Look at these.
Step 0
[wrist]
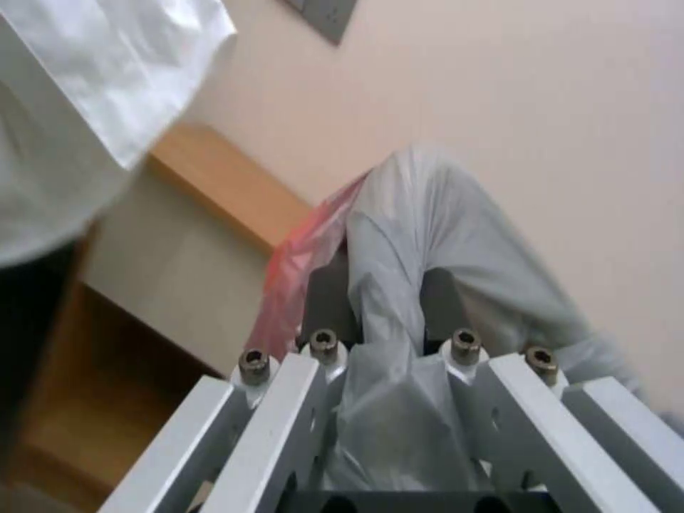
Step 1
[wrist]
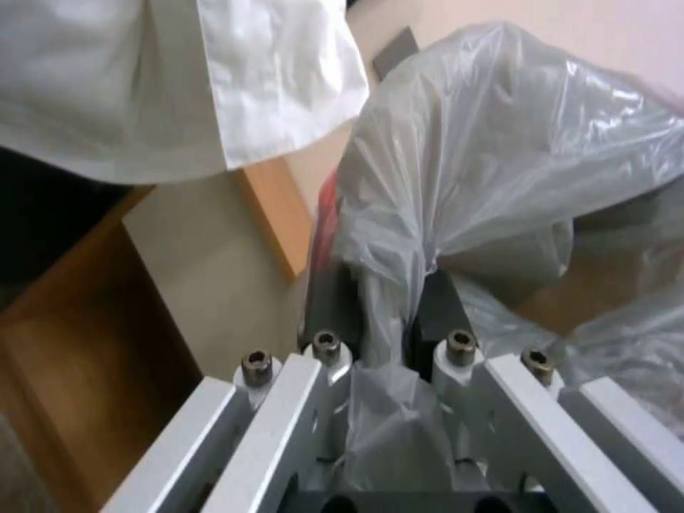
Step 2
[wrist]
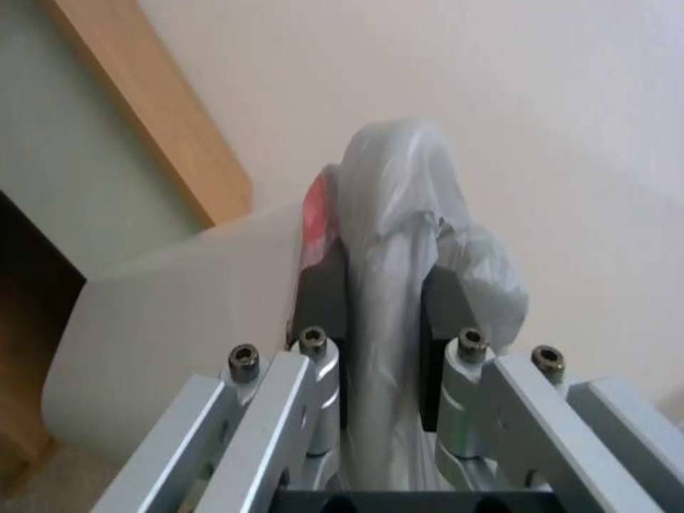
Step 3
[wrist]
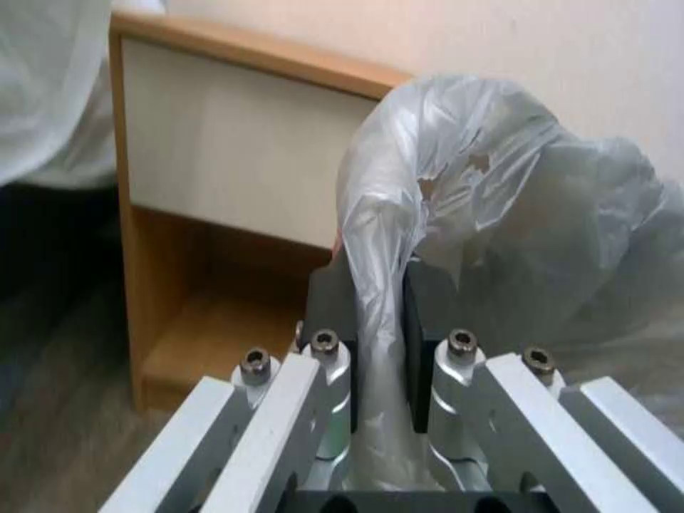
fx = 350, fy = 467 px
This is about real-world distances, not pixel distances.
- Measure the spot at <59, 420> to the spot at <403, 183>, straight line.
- The spot at <59, 420> and the spot at <403, 183> sit about 61.3 cm from each other.
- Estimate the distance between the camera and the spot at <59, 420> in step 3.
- The spot at <59, 420> in step 3 lies at roughly 50.0 cm from the camera.
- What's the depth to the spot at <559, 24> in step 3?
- The depth of the spot at <559, 24> in step 3 is 65.8 cm.
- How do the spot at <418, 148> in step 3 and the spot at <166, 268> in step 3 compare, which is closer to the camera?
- Of the two, the spot at <418, 148> in step 3 and the spot at <166, 268> in step 3, the one nearest the camera is the spot at <418, 148> in step 3.
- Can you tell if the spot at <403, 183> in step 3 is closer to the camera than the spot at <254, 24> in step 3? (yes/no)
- Yes.
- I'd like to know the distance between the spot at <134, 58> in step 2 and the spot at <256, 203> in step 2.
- Measured point to point, the spot at <134, 58> in step 2 and the spot at <256, 203> in step 2 are 32.9 cm apart.
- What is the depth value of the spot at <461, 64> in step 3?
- Measured from the camera, the spot at <461, 64> in step 3 is 67.3 cm away.
